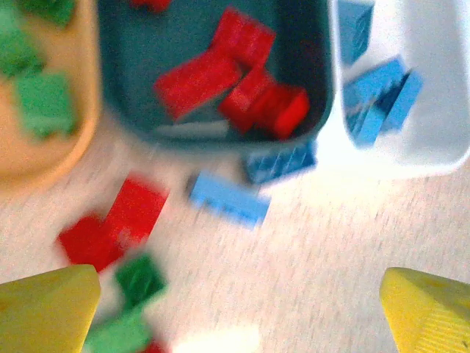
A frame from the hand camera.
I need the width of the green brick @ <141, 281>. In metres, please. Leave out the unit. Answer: 0.028
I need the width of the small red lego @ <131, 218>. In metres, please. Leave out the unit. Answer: 0.031
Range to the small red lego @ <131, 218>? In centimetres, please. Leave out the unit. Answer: 19.7
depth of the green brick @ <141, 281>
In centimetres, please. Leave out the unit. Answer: 20.5
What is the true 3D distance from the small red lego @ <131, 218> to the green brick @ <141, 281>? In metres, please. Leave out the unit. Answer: 0.047
